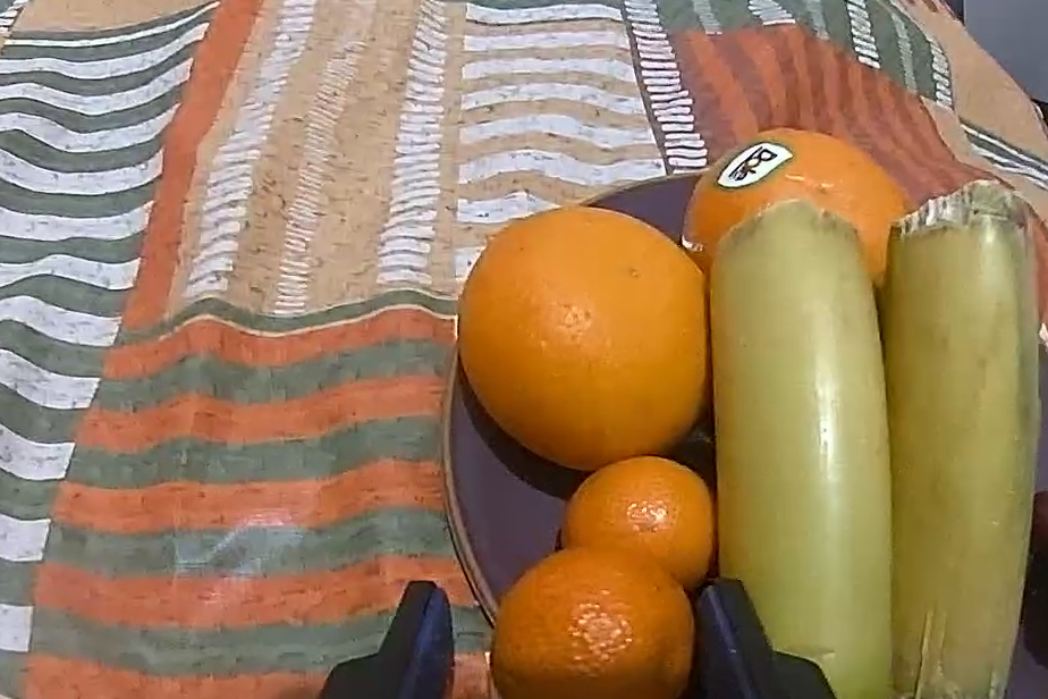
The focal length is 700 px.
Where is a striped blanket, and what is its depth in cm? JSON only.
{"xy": [64, 451], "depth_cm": 15.3}
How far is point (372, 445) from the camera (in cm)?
16.6
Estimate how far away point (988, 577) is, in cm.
11.8
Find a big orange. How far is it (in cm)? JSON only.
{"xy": [580, 312], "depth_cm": 14.1}
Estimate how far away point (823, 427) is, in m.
0.123
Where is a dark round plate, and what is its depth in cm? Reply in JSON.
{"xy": [505, 491], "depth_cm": 16.0}
